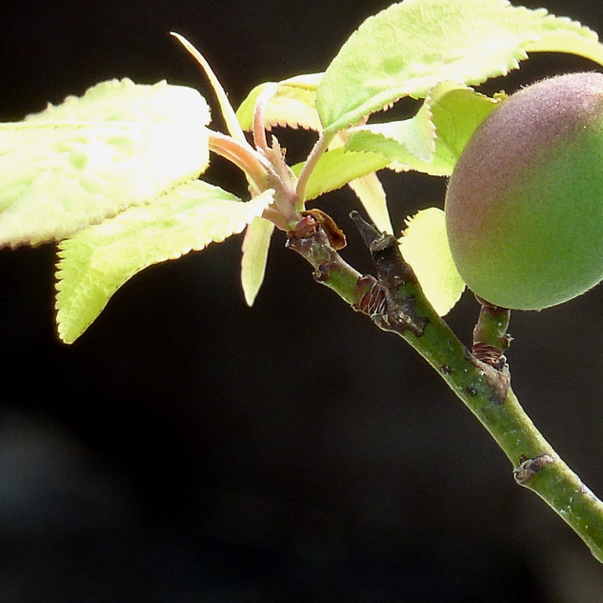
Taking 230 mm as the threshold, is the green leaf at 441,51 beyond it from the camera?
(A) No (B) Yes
A
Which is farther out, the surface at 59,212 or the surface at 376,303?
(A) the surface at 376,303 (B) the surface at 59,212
A
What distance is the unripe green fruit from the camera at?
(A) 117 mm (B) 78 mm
A
